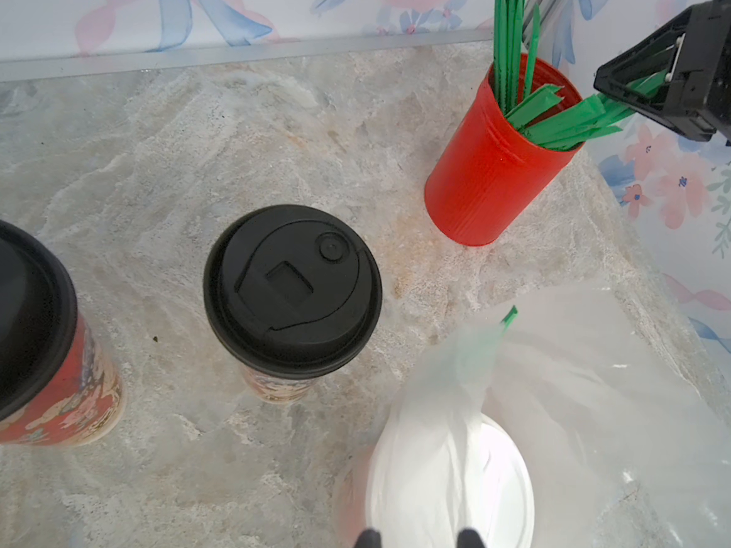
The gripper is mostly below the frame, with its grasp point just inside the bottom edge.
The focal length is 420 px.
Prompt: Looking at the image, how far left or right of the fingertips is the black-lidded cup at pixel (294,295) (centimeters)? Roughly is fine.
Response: 6 left

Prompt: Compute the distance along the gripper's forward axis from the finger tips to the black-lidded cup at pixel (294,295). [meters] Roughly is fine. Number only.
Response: 0.12

